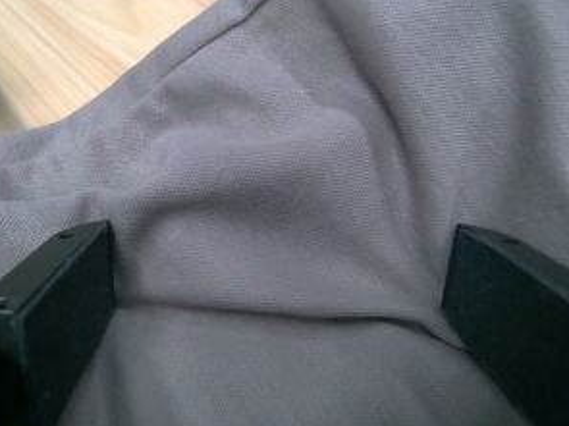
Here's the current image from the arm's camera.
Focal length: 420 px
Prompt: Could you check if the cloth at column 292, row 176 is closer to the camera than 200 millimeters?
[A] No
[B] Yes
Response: B

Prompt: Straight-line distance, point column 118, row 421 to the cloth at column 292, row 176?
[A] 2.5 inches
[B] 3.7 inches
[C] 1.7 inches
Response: A

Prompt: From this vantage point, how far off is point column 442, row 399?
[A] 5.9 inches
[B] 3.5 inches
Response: B

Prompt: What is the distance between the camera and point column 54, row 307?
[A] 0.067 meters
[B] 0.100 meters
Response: A

